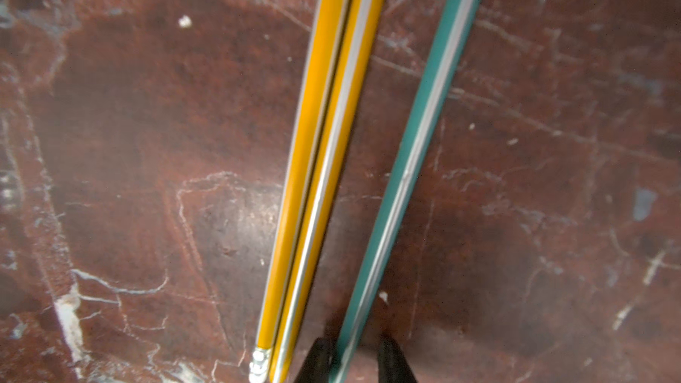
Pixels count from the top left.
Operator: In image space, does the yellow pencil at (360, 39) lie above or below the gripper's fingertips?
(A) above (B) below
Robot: (A) above
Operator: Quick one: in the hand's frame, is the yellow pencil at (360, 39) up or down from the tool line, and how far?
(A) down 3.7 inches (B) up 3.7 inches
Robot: (B) up 3.7 inches
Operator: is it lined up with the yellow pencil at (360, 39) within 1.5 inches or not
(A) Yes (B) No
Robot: (B) No
